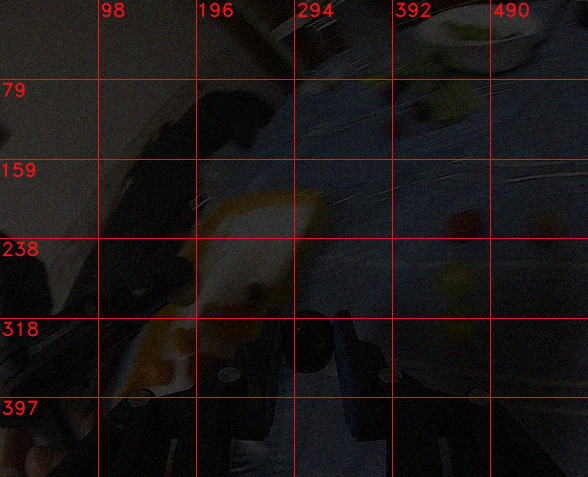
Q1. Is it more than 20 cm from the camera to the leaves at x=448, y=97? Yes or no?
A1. Yes

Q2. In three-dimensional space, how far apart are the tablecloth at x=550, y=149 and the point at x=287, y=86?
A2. 155.3 cm

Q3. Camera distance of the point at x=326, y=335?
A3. 11.4 cm

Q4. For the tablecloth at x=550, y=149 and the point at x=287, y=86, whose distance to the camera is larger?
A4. The point at x=287, y=86

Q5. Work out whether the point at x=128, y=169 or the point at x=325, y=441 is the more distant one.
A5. The point at x=128, y=169

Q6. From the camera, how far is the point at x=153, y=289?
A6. 16.8 cm

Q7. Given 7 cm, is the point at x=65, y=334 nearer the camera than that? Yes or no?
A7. No

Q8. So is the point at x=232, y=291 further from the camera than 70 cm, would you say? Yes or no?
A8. No

